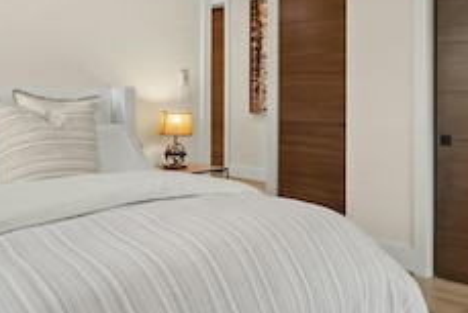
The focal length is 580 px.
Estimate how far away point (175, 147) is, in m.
3.92
